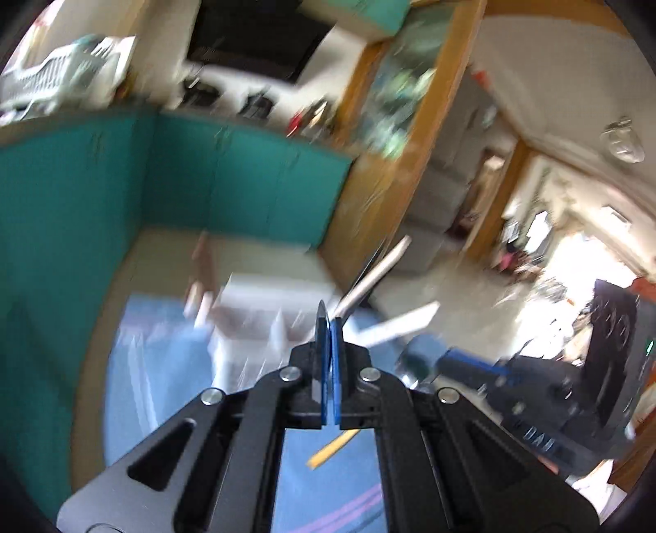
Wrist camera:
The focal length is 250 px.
Q: What's the camera depth reading for the spot at (421, 166)? Answer in a sentence.
A: The spot at (421, 166) appears at a camera distance of 1.10 meters.
Q: Distance from the blue striped towel at (140, 370) to the white lattice utensil basket at (246, 328)? Answer in a sentence.
A: The direct distance between the white lattice utensil basket at (246, 328) and the blue striped towel at (140, 370) works out to 0.18 meters.
Q: Tell me the distance between the camera and the white lattice utensil basket at (246, 328). Answer in a sentence.
A: The depth at the white lattice utensil basket at (246, 328) is 0.26 meters.
Q: Measure how far the spot at (516, 103) and the spot at (421, 166) are from each other. Answer in a sentence.
A: As the crow flies, the spot at (516, 103) to the spot at (421, 166) is 2.78 meters.
